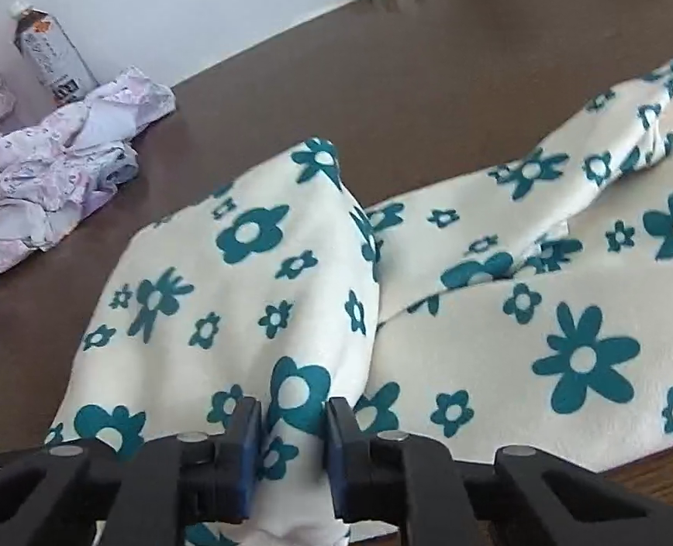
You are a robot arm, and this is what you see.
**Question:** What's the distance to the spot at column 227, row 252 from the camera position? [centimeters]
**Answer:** Approx. 22 centimeters

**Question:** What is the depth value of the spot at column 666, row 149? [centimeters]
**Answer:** Approx. 20 centimeters

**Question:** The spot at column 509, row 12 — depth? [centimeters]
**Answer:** Approx. 41 centimeters

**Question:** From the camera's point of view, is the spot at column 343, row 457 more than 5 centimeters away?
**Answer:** Yes

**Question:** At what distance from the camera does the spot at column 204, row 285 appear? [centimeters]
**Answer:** Approx. 21 centimeters

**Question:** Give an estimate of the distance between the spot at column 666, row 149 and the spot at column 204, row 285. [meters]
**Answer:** Approx. 0.19 meters

